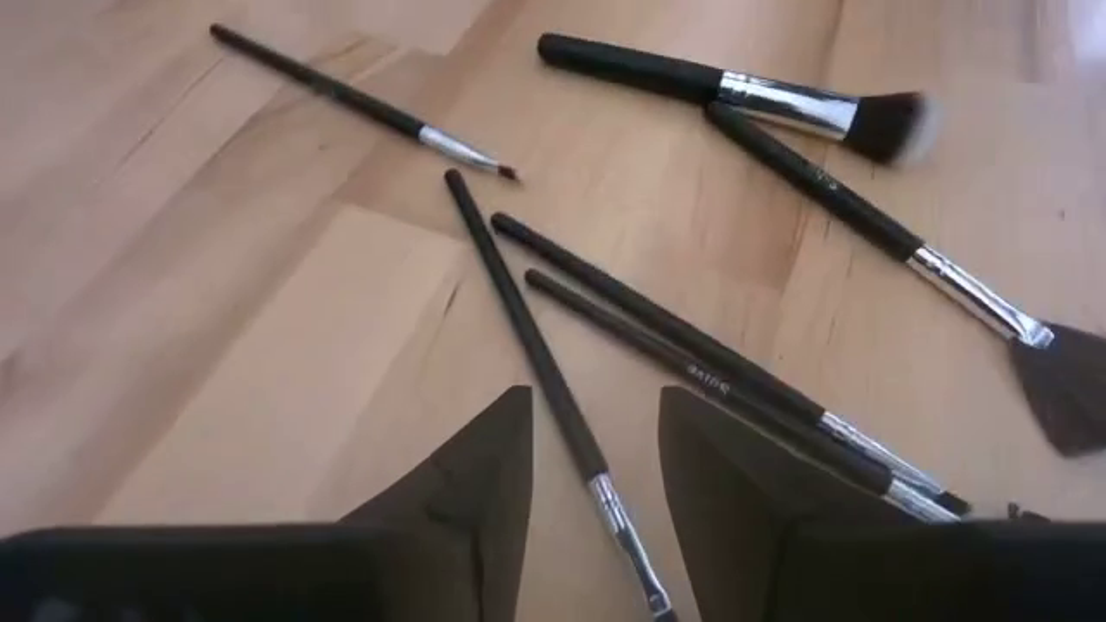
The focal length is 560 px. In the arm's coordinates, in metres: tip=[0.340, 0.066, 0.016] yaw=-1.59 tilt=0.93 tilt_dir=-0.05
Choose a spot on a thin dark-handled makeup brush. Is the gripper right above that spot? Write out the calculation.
Thin dark-handled makeup brush: pixel (1058, 355)
Where the gripper would land: (591, 454)
Offset right in the image ~ 0.126 m
Offset up in the image ~ 0.027 m
Image right, in the arm's axes = (cos(yaw), sin(yaw)) = (cos(-1.59), sin(-1.59)) = (-0.019, -1.000)
Image up, in the arm's axes = (-sin(yaw), cos(yaw)) = (1.000, -0.019)
Move = offset right * image right + offset up * image up = 0.126 * (-0.019, -1.000) + 0.027 * (1.000, -0.019) = (0.025, -0.127) m
Target = tip + move = (0.340, 0.066) + (0.025, -0.127) = (0.365, -0.061) m
Length of the move = sqrt(0.025**2 + (-0.127)**2) = 0.129 m
Lined up (within 0.02 m)? 0.129 >= 0.02, so no
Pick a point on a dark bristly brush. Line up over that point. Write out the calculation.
Dark bristly brush: pixel (317, 80)
Where the gripper would land: (591, 454)
Offset right in the image ~ -0.093 m
Offset up in the image ~ 0.134 m
Image right, in the arm's axes = (cos(yaw), sin(yaw)) = (cos(-1.59), sin(-1.59)) = (-0.019, -1.000)
Image up, in the arm's axes = (-sin(yaw), cos(yaw)) = (1.000, -0.019)
Move = offset right * image right + offset up * image up = -0.093 * (-0.019, -1.000) + 0.134 * (1.000, -0.019) = (0.136, 0.090) m
Target = tip + move = (0.340, 0.066) + (0.136, 0.090) = (0.476, 0.156) m
Length of the move = sqrt(0.136**2 + 0.090**2) = 0.163 m
Lined up before moving (within 0.02 m)? 0.163 >= 0.02, so no
